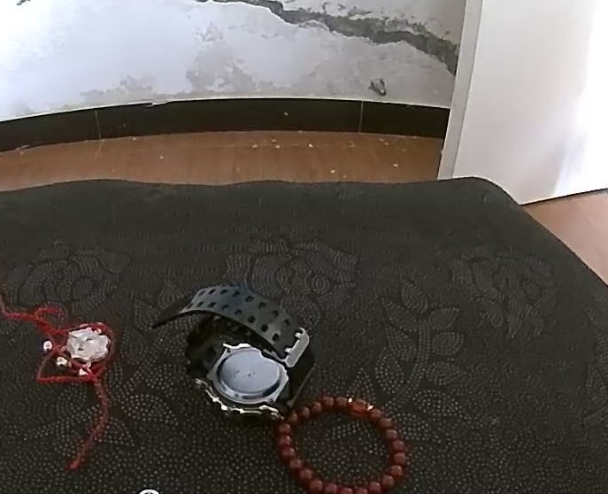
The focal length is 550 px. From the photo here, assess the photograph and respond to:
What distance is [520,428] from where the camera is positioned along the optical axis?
286 mm

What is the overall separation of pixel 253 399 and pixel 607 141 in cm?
156.6

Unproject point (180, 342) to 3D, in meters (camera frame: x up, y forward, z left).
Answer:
(-0.057, 0.320, 0.075)

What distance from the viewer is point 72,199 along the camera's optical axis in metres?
0.45

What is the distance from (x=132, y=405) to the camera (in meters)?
0.28

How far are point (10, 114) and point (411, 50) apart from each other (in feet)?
4.03

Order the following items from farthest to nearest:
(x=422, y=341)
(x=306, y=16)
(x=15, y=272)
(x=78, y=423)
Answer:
(x=306, y=16) → (x=15, y=272) → (x=422, y=341) → (x=78, y=423)

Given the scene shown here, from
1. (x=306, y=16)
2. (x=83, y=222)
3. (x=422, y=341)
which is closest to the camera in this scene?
(x=422, y=341)

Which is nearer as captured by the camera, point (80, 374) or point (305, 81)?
point (80, 374)

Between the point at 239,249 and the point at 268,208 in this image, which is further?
the point at 268,208

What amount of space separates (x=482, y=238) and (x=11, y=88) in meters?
1.52

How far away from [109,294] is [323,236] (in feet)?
0.55

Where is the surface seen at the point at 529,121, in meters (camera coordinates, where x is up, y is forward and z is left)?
(0.330, 1.236, -0.553)

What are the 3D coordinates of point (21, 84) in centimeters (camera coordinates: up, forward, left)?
(54.3, 145.4, 82.1)

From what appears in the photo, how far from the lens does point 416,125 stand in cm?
168.4

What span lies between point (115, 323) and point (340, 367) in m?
0.14

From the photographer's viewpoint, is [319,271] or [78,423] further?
[319,271]

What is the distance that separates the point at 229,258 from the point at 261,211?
0.07 meters

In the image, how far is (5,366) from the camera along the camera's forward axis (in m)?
0.29

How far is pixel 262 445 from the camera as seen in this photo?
265mm

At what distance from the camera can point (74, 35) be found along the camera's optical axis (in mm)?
1404

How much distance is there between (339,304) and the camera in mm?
359

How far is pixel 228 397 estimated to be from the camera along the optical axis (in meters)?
0.27
